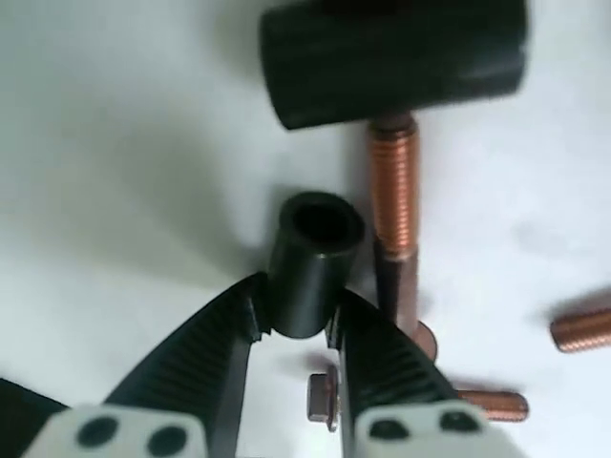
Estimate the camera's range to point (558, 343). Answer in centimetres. It's 11.8 cm away.
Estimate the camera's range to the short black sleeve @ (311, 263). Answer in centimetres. It's 9.7 cm away.
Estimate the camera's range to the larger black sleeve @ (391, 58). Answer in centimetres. It's 6.6 cm away.
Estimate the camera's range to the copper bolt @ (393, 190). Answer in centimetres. It's 8.8 cm away.
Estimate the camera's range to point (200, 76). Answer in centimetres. It's 8.4 cm away.
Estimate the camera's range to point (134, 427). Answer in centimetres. It's 7.3 cm away.
